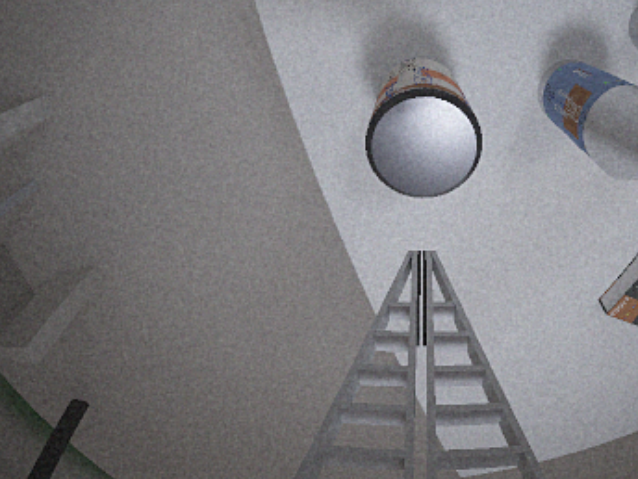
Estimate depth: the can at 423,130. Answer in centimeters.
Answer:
Approx. 20.1 centimeters.
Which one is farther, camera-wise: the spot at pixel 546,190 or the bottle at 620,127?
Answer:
The spot at pixel 546,190.
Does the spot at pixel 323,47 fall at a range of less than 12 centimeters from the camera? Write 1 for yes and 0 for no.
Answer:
0
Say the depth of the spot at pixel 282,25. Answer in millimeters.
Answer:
Approx. 296 millimeters.
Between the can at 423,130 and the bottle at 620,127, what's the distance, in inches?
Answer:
Approx. 4.4 inches.
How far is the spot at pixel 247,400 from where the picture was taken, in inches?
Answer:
Approx. 74.7 inches.
